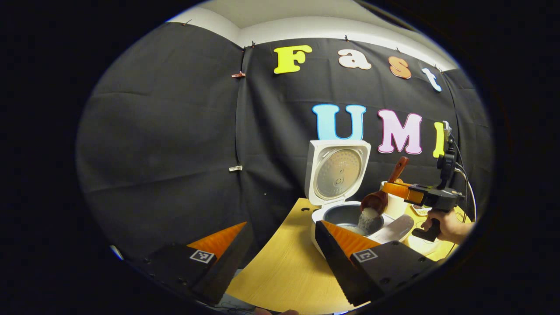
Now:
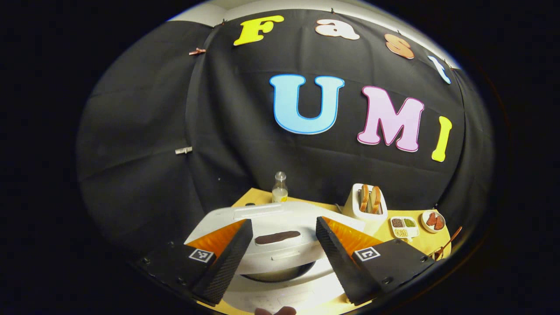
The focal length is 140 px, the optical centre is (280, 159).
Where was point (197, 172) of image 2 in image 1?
[245, 188]
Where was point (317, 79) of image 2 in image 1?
[347, 108]
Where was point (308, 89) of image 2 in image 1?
[341, 115]
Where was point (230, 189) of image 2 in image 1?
[274, 202]
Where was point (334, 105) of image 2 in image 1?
[360, 127]
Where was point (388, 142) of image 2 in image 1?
[400, 150]
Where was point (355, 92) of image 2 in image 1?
[373, 115]
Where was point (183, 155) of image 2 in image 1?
[235, 172]
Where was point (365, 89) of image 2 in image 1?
[380, 112]
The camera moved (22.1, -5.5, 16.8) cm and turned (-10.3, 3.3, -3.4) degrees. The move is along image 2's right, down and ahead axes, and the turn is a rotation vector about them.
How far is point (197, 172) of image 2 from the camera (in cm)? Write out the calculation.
In image 1: (245, 188)
Lens distortion: too large to triangulate
Depth ≈ 79.0 cm
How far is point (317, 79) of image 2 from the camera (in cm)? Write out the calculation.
In image 1: (347, 108)
Lens distortion: too large to triangulate
Depth ≈ 50.4 cm
